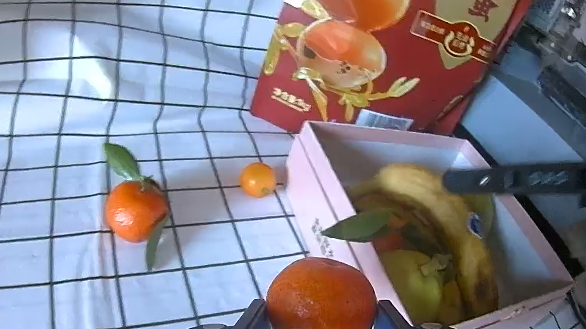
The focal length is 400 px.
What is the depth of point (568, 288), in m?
0.287
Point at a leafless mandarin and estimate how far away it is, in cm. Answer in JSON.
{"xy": [321, 306], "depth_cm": 12.7}
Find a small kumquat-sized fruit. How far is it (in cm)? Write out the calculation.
Position in the image: (257, 180)
Opposite edges: (238, 179), (278, 179)
Span in pixels = 278 - 238 = 40 px
Physical span ~ 3.3 cm
Depth = focal length * physical span / span in pixels = 400 * 3.3 / 40 = 33.0 cm
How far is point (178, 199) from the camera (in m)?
0.305
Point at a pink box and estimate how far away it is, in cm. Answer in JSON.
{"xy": [313, 202], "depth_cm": 30.4}
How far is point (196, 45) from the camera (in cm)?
36.8
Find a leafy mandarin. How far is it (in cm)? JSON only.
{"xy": [135, 210], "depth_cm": 24.2}
